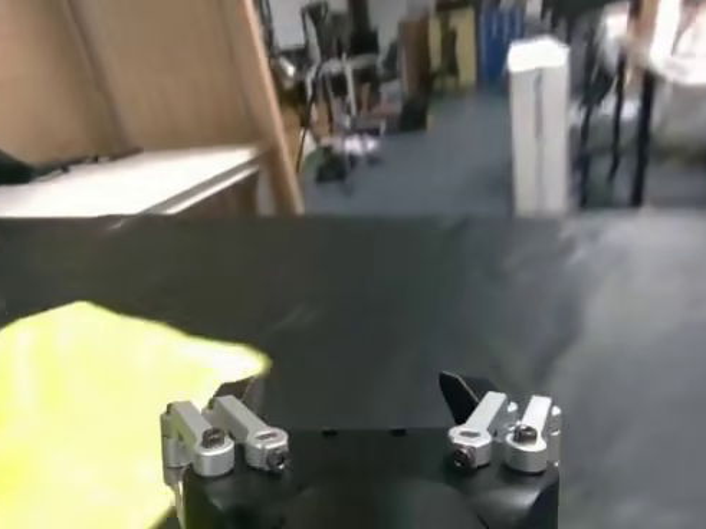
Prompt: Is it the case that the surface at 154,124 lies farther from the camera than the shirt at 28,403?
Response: Yes

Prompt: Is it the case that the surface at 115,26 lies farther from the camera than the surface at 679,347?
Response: Yes

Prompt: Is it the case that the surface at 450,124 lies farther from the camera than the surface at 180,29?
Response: Yes

